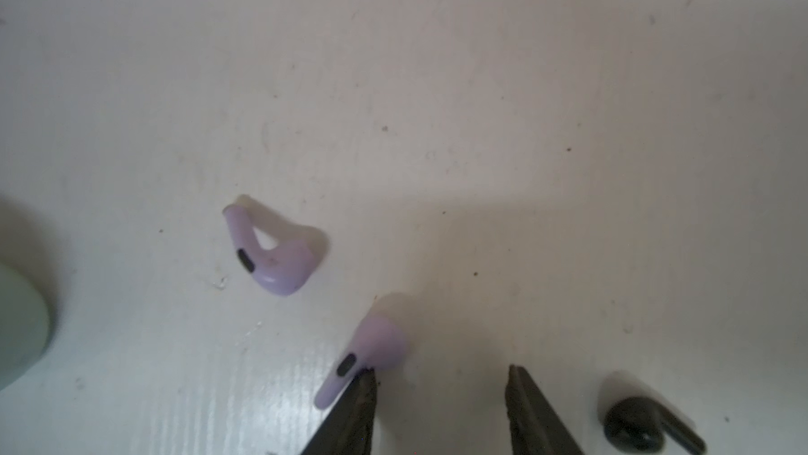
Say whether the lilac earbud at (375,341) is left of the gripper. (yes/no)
yes
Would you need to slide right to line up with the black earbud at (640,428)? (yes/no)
yes
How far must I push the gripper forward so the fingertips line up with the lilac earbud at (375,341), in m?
0.009
